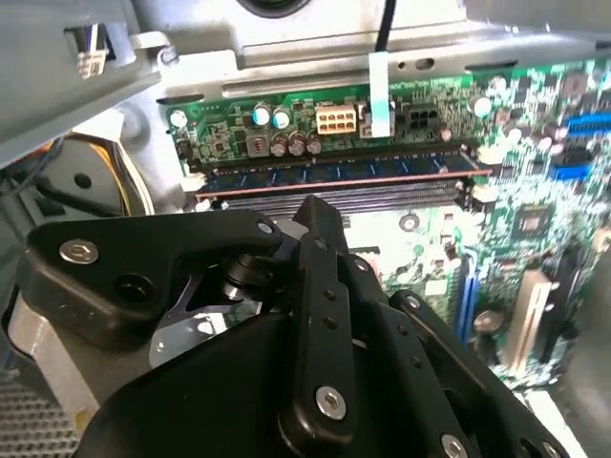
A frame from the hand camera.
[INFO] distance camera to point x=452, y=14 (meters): 0.178
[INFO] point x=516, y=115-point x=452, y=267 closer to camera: point x=516, y=115
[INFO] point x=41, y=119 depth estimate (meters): 0.105
